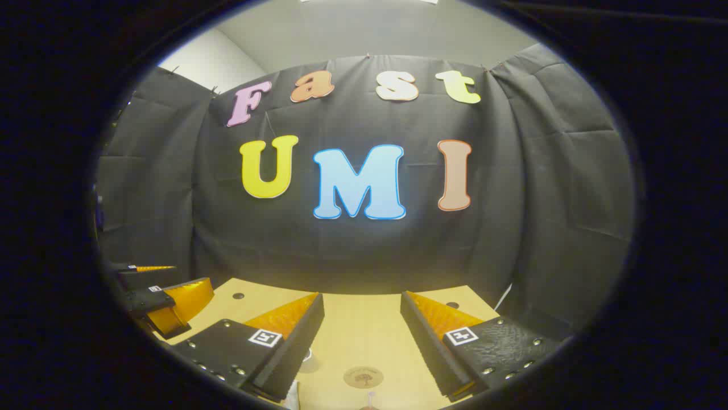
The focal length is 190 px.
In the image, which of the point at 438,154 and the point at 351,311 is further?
the point at 438,154

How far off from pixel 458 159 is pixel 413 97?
35.5cm

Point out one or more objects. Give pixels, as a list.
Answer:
- coaster [363, 377]

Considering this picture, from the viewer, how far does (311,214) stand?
27.19 inches

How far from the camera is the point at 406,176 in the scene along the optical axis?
2.183 ft

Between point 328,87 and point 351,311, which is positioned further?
point 328,87

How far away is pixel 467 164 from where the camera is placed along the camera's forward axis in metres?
0.654

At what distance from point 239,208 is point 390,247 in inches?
27.26

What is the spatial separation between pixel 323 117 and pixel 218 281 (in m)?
1.012

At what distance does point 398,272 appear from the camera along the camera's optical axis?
0.713 metres

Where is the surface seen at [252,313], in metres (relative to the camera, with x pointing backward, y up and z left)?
(-0.468, -0.433, 0.414)

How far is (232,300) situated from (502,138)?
4.679ft

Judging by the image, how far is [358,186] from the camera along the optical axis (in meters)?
0.669

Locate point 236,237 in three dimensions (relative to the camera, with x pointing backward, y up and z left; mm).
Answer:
(-702, -153, 608)

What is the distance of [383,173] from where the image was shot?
0.663 meters

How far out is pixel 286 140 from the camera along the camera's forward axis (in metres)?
0.662

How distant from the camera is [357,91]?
2.060ft
